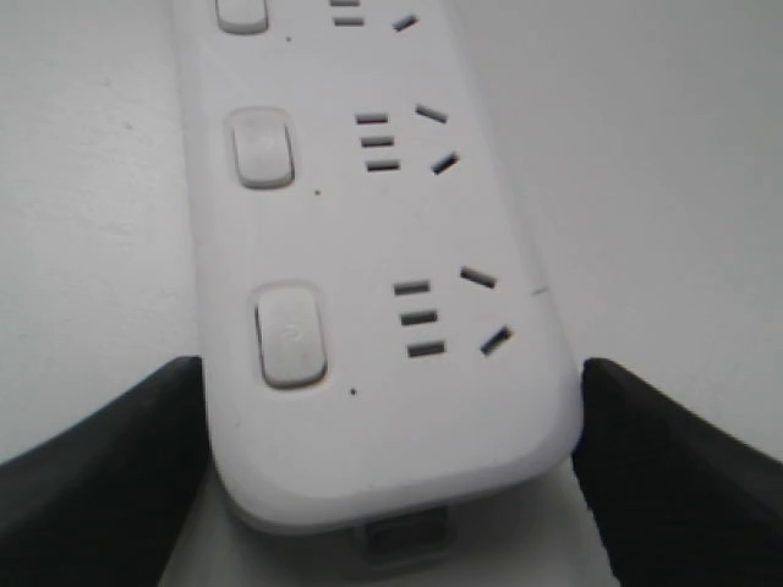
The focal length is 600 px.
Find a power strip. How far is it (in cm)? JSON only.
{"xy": [389, 372], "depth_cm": 11.0}
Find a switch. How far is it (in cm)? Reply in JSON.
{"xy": [289, 321], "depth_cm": 11.1}
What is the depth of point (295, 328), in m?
0.11
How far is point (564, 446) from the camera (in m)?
0.11
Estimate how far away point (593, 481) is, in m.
0.11
